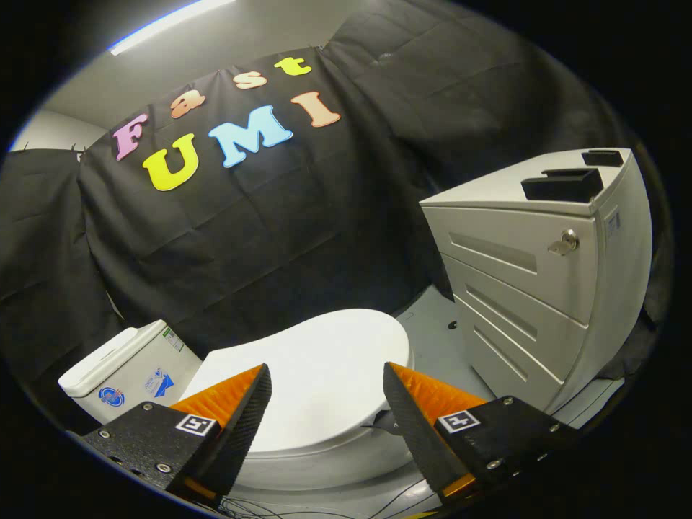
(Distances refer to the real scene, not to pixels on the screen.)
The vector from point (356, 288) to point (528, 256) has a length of 955 millimeters.
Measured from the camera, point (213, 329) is 976 millimeters away.
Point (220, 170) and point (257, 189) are 223 millimeters apart.
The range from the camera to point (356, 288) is 1152 millimeters.
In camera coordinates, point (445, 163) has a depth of 873 millimeters.
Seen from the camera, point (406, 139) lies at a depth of 929 millimeters.
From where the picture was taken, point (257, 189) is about 963 millimeters away.
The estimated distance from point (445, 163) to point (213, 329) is 1384 millimeters.
